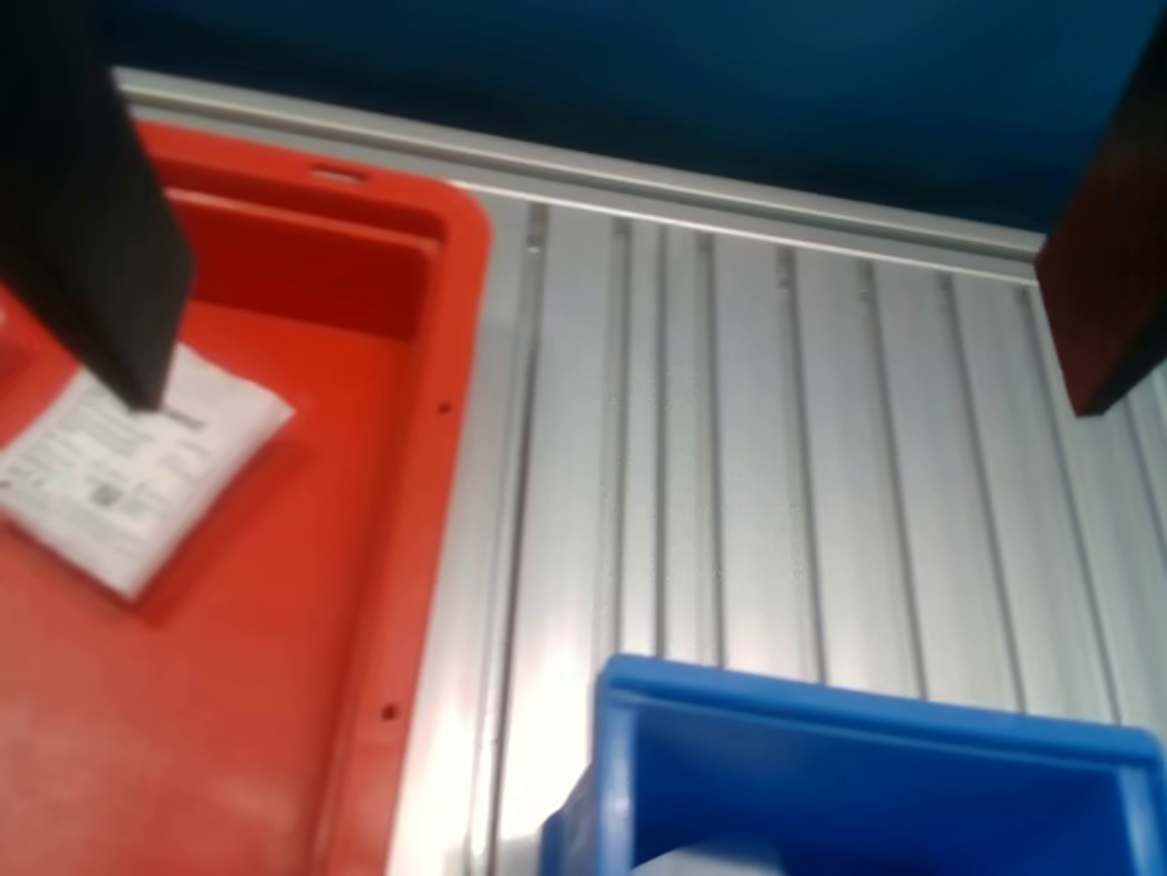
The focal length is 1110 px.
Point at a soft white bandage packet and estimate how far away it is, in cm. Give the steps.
Location: (106, 482)
Opposite edges: (50, 546), (207, 361)
Span in pixels = √((207 - 50)² + (546 - 361)²) = 243 px
True span ≈ 8.3 cm
Distance = focal length · true span / span in pixels = 1110 · 8.3 / 243 = 37.9 cm
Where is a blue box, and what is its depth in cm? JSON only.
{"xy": [861, 783], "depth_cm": 31.1}
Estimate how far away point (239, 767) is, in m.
0.37
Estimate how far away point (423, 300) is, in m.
0.43
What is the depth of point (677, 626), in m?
0.42
